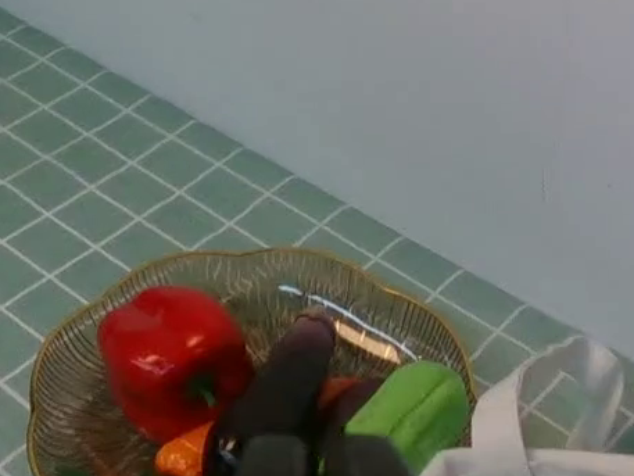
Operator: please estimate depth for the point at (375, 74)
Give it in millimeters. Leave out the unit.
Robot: 739
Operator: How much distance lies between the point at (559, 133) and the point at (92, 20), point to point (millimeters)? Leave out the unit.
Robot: 364
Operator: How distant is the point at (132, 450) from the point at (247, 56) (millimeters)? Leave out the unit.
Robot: 295
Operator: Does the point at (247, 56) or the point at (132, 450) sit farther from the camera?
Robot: point at (247, 56)
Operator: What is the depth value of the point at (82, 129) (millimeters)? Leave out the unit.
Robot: 855
